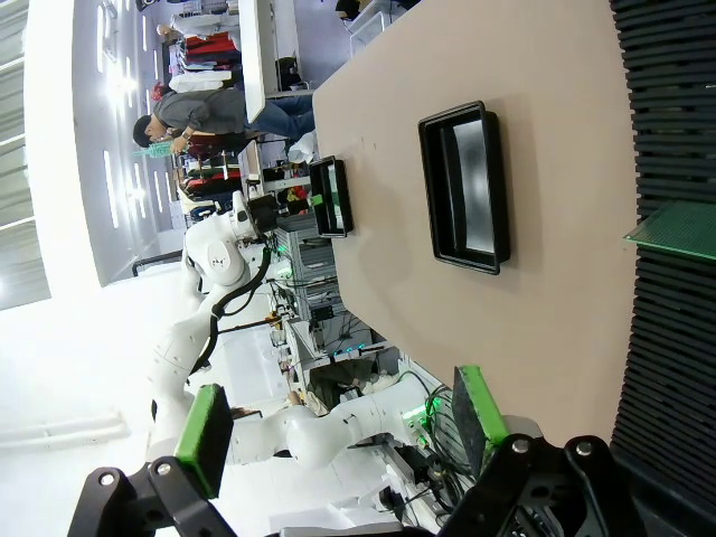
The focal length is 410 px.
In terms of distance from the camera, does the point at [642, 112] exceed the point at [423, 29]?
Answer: No
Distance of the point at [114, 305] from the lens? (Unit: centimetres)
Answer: 359.3 cm
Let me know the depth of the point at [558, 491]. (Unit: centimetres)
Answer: 8.8 cm
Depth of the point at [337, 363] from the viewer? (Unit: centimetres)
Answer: 299.1 cm
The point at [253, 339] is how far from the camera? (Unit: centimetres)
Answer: 267.8 cm
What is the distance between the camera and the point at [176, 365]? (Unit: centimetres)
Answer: 87.1 cm
